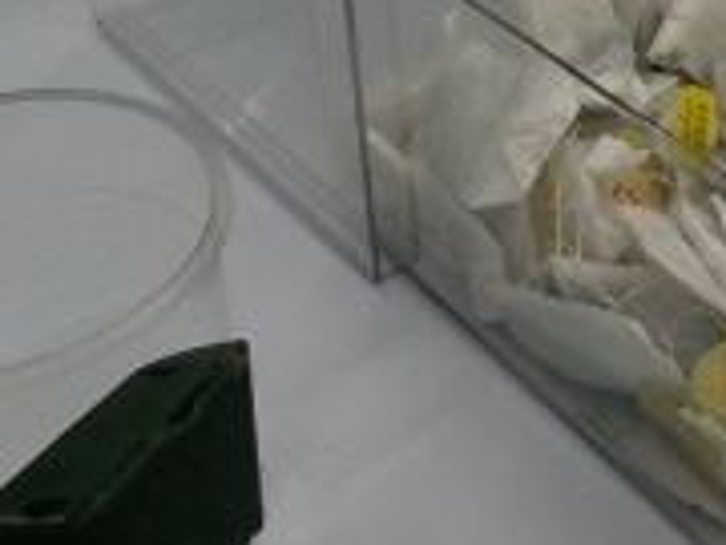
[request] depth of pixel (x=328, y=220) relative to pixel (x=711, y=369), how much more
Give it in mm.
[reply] 99 mm, approximately.
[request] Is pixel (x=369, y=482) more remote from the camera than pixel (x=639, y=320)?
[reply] yes
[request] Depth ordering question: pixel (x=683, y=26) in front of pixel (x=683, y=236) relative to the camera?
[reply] no
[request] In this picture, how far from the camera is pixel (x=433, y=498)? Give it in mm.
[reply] 211 mm.
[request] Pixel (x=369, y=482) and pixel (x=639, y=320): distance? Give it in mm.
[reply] Around 78 mm, point to point.
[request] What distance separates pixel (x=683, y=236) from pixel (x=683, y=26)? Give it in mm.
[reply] That's roughly 68 mm.
